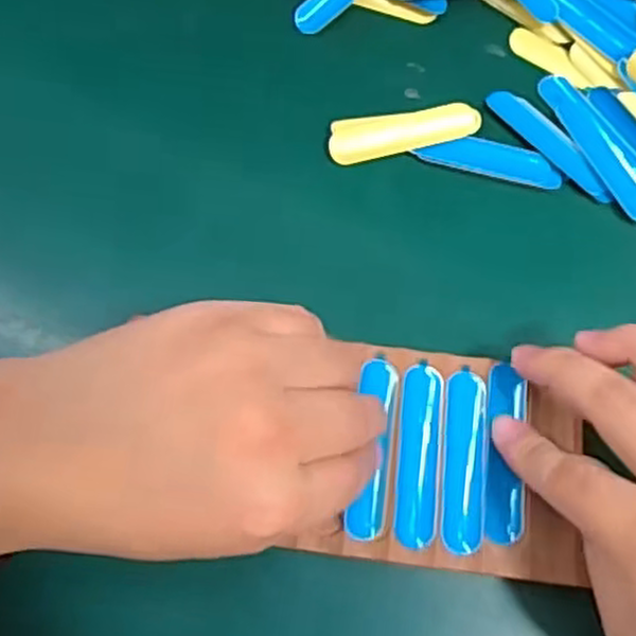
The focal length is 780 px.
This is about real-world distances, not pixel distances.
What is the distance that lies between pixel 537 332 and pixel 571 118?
3.80 inches

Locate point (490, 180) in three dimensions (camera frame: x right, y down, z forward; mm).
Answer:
(73, -58, 328)

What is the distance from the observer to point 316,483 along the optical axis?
0.725ft

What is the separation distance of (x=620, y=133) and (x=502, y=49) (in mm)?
65

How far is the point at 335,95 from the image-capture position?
1.108 ft

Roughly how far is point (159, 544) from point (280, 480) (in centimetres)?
3.7

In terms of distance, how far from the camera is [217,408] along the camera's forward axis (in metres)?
0.20

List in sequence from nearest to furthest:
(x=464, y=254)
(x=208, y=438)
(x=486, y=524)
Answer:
(x=208, y=438) → (x=486, y=524) → (x=464, y=254)

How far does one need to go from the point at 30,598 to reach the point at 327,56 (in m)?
0.25

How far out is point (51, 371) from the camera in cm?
21.4

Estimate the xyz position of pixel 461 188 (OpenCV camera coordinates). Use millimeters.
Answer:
(61, -55, 328)

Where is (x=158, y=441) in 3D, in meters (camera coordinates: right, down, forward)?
(-0.040, 0.031, 0.198)

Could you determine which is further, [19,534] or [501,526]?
[501,526]

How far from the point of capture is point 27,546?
210 millimetres

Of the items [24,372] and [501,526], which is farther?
[501,526]

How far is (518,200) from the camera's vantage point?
1.074ft

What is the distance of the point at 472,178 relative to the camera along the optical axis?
1.078ft

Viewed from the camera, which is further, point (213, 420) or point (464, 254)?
point (464, 254)

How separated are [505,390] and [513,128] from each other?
0.384 feet

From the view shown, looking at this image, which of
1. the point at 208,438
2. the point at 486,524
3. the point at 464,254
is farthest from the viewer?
the point at 464,254

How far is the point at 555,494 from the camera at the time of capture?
0.25 metres

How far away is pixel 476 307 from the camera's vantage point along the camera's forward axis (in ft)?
1.05
